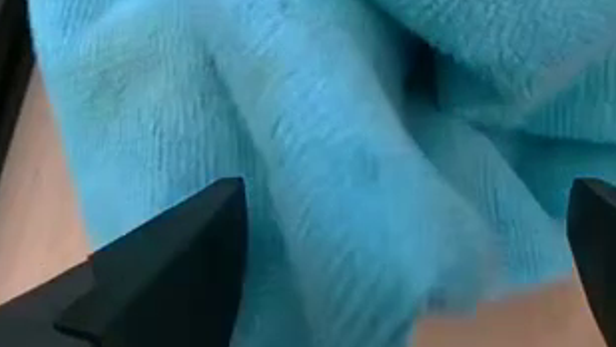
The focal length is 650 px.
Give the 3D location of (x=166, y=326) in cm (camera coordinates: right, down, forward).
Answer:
(-1.5, 1.7, 7.4)

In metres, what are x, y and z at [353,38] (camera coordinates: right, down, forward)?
(0.007, -0.020, 0.094)

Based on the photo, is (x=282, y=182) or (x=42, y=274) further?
(x=42, y=274)

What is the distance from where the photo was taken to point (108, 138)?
121 mm

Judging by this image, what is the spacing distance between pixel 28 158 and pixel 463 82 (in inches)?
4.87

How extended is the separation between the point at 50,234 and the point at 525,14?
0.137 m

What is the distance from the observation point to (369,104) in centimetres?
8.9

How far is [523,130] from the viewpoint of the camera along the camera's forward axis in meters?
0.135

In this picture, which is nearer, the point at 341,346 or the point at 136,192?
the point at 341,346

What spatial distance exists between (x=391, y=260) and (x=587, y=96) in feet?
0.223

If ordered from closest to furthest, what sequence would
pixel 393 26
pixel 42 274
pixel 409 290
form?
pixel 409 290
pixel 393 26
pixel 42 274

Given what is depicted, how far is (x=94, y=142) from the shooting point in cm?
12.3

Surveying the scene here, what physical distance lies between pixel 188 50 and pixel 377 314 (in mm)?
60

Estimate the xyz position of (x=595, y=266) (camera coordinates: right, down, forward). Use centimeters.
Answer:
(4.4, 1.4, 9.7)

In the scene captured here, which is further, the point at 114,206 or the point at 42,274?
the point at 42,274

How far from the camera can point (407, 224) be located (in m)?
0.085

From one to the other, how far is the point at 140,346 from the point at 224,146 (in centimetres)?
4.9

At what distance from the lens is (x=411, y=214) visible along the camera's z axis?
0.086 meters

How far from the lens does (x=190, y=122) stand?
0.113m

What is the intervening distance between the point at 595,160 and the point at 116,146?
9.8 centimetres

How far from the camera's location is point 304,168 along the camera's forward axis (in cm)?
8.6

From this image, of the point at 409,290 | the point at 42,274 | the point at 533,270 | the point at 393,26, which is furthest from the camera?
the point at 42,274

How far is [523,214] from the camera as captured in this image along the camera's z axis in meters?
0.127
